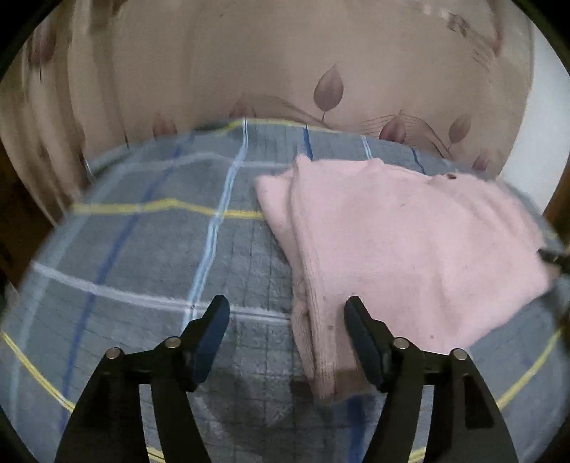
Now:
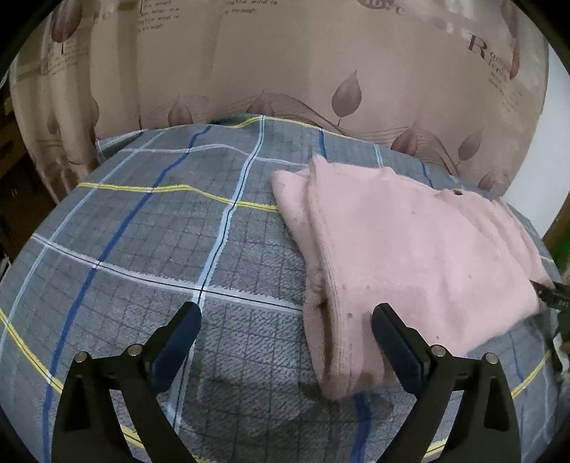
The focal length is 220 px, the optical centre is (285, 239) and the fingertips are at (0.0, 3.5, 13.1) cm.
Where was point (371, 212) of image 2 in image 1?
[357, 208]
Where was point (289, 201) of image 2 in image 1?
[273, 207]
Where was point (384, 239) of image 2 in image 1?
[372, 236]
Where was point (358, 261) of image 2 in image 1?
[344, 264]
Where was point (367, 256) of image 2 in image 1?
[354, 258]
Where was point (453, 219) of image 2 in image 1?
[446, 207]
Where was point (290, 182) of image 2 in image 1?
[274, 186]
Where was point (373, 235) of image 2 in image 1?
[360, 233]
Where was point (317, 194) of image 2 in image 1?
[300, 196]
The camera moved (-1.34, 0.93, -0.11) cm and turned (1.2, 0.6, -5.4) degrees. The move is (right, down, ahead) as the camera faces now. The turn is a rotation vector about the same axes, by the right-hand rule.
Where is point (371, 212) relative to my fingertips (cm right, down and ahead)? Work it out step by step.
Match in image 1: (357, 208)
Lens distortion: too large to triangulate
Depth ≈ 18.8 cm
Right of the camera ≈ 7.7 cm
Down from the camera ≈ -2.5 cm
From the fingertips = (right, down, depth) − fingertips = (7.7, -2.5, 18.8) − (0.0, 3.5, 13.1) = (7.7, -6.0, 5.7) cm
Would the fingertips close on that exact spot? no
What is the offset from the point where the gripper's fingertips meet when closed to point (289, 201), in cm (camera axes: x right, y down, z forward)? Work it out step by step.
Match in image 1: (273, 207)
Lens distortion: small
Corrected for the turn = (273, 207) rotated by (-1.2, -0.6, 5.4) degrees = (274, 211)
Disparity in x = 274 − 289 = -15 px
Pixels from centre = 274 − 285 = -11 px
Depth = (focal length × move right − pixels from centre × move ahead) ÷ disparity = (220 × (-1.34) − (-11) × (-0.11)) ÷ (-15) = (-294.8 − 1.21) ÷ (-15) = -296.01 ÷ (-15) = 19.7 cm
Right of the camera = (x − centre x) × depth ÷ focal length = (289 − 285) × 19.7 ÷ 220 = 0.4 cm
Down from the camera = (y − centre y) × depth ÷ focal length = (201 − 239) × 19.7 ÷ 220 = -3.4 cm
From the fingertips = (right, down, depth) − fingertips = (0.4, -3.4, 19.7) − (0.0, 3.5, 13.1) = (0.4, -6.9, 6.6) cm
Would the fingertips close on that exact spot? no
